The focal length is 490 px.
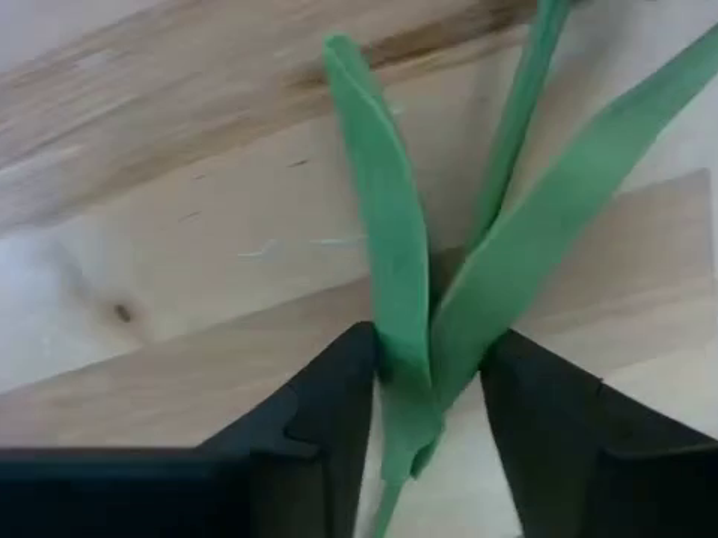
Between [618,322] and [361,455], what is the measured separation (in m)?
0.059

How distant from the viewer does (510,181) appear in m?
0.084

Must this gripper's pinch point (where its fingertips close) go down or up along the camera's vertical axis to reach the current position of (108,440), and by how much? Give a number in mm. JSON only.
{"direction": "down", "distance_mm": 21}

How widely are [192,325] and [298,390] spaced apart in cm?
3.5

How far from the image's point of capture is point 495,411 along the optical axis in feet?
0.306

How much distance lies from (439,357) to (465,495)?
4.5 centimetres

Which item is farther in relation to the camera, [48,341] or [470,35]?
[48,341]

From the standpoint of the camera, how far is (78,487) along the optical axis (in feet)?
0.114

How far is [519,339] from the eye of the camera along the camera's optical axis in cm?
9.2

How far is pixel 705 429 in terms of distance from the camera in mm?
113

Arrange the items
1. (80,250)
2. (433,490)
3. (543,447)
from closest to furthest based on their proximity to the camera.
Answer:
(543,447), (80,250), (433,490)

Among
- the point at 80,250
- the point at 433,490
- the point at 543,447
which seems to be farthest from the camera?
the point at 433,490

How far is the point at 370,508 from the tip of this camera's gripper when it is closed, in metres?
0.046

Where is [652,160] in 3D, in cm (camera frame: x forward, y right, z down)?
(8.0, 5.1, -1.9)

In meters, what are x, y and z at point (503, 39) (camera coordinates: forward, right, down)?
(0.074, 0.022, -0.036)

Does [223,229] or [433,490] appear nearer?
[223,229]

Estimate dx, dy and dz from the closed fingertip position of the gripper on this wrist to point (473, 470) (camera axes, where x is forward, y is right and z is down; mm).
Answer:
(6, 10, 30)

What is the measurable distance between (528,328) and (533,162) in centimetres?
3.3

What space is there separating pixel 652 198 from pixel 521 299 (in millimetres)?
29

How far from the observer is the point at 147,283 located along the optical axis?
0.094 meters

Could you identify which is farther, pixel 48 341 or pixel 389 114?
pixel 48 341

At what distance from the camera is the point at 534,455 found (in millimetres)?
76

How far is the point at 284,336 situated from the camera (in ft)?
0.322

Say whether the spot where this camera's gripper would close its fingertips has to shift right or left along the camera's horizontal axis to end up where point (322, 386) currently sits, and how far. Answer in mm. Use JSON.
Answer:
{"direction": "left", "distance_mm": 23}

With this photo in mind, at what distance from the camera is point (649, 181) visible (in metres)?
0.081

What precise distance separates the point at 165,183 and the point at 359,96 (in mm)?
36

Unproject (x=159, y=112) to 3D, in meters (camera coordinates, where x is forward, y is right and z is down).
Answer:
(0.080, -0.032, -0.025)
